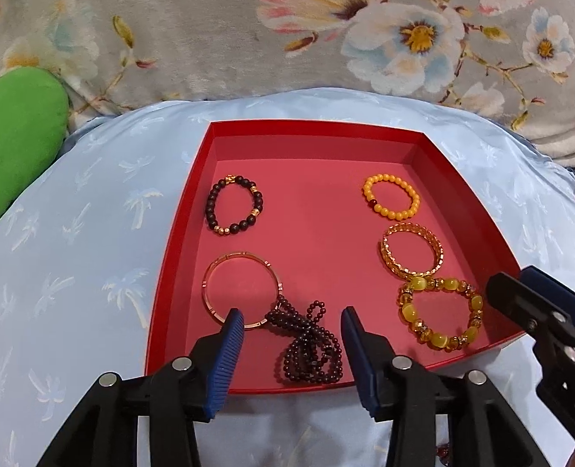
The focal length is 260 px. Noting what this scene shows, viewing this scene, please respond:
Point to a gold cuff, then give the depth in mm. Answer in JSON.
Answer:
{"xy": [412, 251], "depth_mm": 203}

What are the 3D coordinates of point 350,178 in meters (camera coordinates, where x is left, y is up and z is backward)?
(-0.066, 0.058, -0.265)

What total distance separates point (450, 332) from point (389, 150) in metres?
0.209

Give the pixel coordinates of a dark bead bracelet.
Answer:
[234, 204]

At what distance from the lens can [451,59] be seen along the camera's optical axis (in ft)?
1.068

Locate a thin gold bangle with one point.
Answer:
[242,292]

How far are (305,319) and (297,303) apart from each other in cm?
2.1

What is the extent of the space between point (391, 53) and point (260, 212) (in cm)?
36.7

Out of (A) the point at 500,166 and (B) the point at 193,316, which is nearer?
(B) the point at 193,316

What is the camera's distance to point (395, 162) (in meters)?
0.290

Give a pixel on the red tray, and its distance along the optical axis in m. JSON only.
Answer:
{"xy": [325, 128], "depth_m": 0.257}

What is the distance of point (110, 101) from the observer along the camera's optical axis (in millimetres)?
369

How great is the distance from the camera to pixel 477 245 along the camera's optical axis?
18.4 cm

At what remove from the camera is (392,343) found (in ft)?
0.499

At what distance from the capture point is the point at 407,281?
0.185 m

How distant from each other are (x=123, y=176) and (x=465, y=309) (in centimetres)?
36.1

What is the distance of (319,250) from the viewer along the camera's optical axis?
0.663 ft

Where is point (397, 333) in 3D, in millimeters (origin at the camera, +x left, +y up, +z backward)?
(-74, -67, -157)

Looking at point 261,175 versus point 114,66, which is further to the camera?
point 114,66

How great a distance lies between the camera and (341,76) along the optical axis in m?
0.391

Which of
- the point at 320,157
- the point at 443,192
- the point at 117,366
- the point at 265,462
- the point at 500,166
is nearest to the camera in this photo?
the point at 265,462

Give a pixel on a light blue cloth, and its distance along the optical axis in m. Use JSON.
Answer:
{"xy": [90, 241], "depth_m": 0.195}
